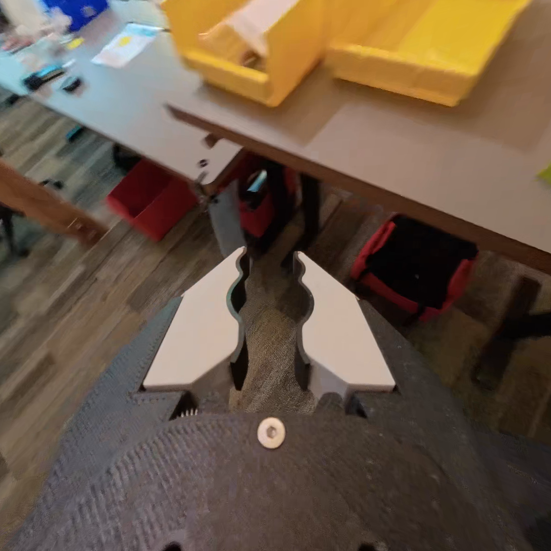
> For the log: distance between the spot at column 79, row 234 and the spot at column 381, row 267, in centimetres?
185.2 cm
> What's the depth of the spot at column 381, row 267 in this frame, in centimetres?
100.0 cm
> How far from the spot at column 414, row 47 is the spot at column 140, row 198, in centimetres?
167.5 cm
> What is the depth value of the spot at column 373, row 301, in centimetres?
121.0 cm
> Can you tell me which is farther away, the spot at column 414, row 47 or the spot at column 140, row 198?
The spot at column 140, row 198
> How much distance separates the camera from the spot at column 505, row 114, in centimetres?
30.3 cm
